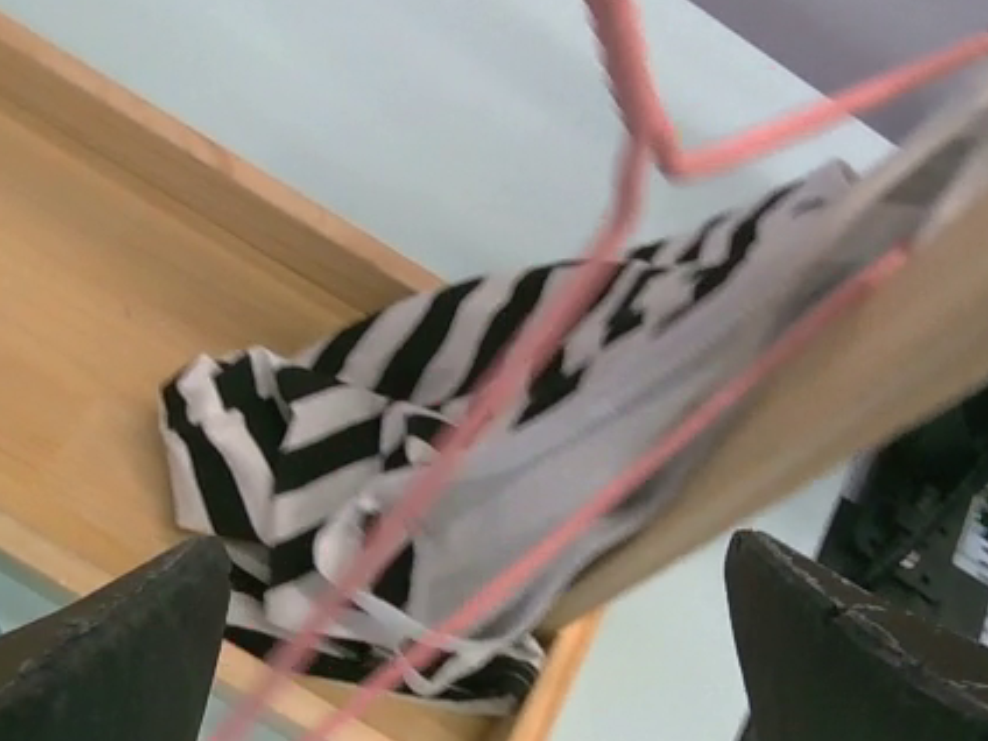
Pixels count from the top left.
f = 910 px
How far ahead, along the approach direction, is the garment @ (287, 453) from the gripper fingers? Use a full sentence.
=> The forward offset of the garment @ (287, 453) from the gripper's fingertips along the gripper's axis is 183 millimetres.
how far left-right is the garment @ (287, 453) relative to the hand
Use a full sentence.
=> The side offset from the fingertips to the garment @ (287, 453) works out to 88 millimetres to the left.
